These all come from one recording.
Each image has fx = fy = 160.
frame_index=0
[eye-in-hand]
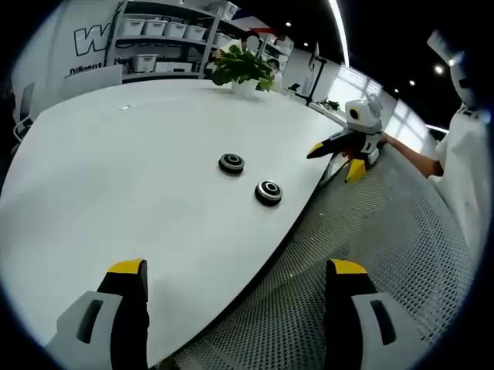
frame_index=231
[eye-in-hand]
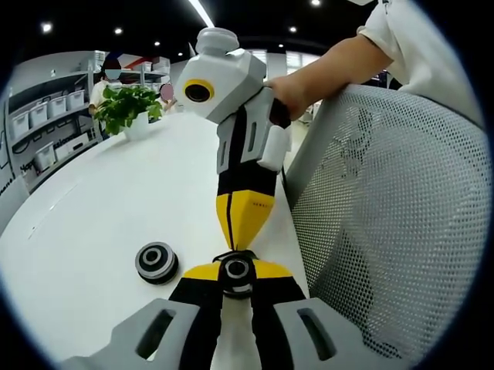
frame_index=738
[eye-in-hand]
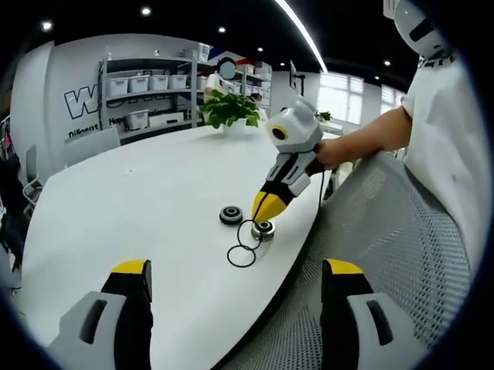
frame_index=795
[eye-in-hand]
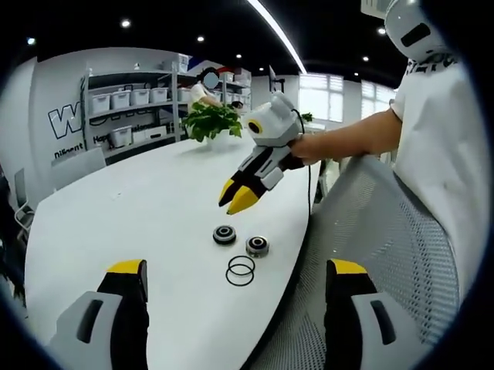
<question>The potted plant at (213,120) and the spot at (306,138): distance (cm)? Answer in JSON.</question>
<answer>{"value_cm": 71.5}</answer>
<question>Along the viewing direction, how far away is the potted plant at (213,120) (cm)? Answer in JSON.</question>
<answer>{"value_cm": 85.6}</answer>
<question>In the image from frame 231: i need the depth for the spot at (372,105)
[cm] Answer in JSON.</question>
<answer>{"value_cm": 13.0}</answer>
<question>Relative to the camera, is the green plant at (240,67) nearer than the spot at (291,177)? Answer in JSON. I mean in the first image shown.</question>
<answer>{"value": false}</answer>
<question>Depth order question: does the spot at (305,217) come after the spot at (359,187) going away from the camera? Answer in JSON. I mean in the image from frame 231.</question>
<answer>{"value": true}</answer>
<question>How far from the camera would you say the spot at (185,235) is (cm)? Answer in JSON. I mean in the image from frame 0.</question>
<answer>{"value_cm": 17.1}</answer>
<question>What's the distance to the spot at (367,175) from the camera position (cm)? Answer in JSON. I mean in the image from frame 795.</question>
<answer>{"value_cm": 22.6}</answer>
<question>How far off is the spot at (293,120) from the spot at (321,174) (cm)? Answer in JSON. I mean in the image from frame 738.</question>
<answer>{"value_cm": 38.4}</answer>
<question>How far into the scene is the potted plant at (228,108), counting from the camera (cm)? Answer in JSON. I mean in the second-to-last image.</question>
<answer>{"value_cm": 84.2}</answer>
